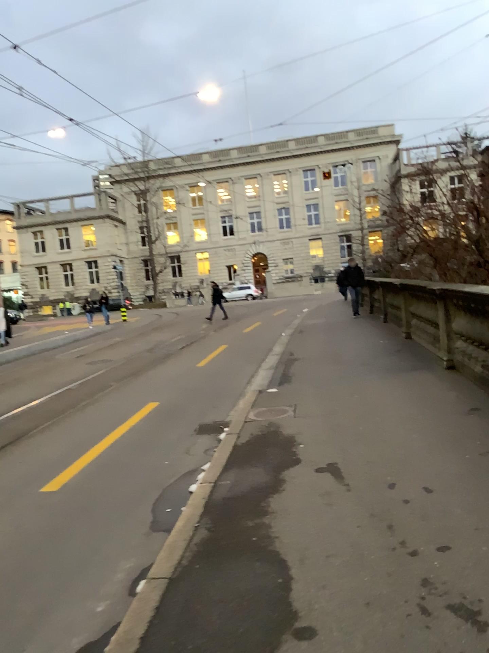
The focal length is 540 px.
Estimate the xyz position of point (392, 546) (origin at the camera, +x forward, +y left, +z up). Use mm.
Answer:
(2811, -776, -1179)

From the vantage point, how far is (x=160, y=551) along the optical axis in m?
3.06

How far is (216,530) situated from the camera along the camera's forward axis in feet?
10.8

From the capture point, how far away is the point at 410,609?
2.30 m

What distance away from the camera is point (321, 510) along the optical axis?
335 cm

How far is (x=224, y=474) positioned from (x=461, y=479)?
173 cm

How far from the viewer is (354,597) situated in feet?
7.99

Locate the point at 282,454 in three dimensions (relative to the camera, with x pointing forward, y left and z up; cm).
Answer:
(451, -33, -112)

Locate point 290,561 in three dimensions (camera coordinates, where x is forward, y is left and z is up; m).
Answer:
(2.82, -0.25, -1.26)

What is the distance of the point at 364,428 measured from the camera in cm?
487

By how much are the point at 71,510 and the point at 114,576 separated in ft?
3.86

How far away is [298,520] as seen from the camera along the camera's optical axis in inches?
129

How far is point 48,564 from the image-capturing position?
3334 mm

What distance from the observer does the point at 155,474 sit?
4590 millimetres
